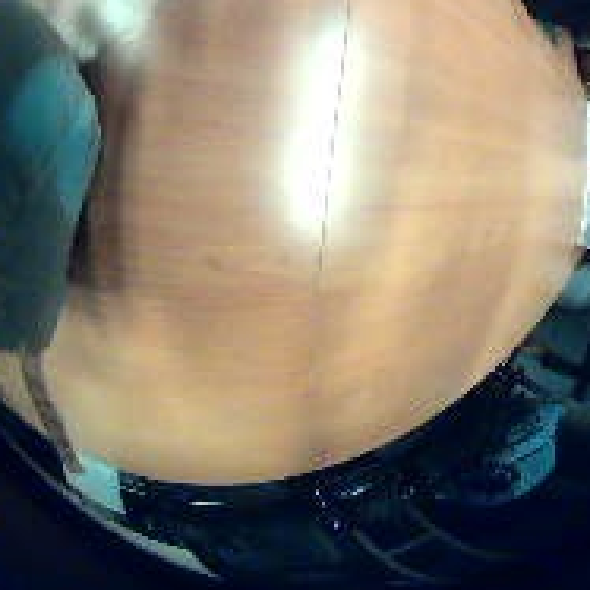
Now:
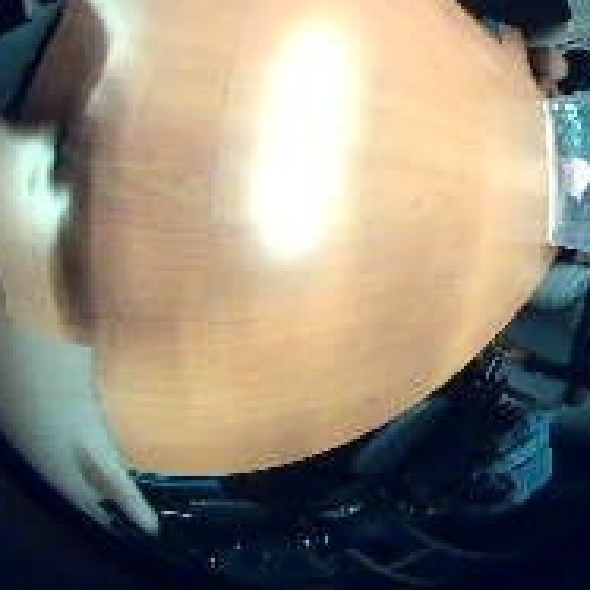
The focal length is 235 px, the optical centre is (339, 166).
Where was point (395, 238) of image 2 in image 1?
[465, 266]
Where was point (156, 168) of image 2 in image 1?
[249, 244]
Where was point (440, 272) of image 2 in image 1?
[492, 288]
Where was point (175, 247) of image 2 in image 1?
[274, 314]
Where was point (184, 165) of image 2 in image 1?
[282, 236]
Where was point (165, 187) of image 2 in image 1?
[262, 261]
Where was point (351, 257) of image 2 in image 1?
[429, 291]
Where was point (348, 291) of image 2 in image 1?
[422, 319]
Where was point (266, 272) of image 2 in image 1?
[358, 319]
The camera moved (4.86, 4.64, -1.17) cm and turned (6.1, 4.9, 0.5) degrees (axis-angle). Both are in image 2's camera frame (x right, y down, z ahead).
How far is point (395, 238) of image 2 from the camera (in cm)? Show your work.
Match in image 1: (465, 266)
Lens distortion: too large to triangulate
Depth ≈ 19.5 cm
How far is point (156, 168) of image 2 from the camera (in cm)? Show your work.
Match in image 1: (249, 244)
Lens distortion: too large to triangulate
Depth ≈ 10.7 cm
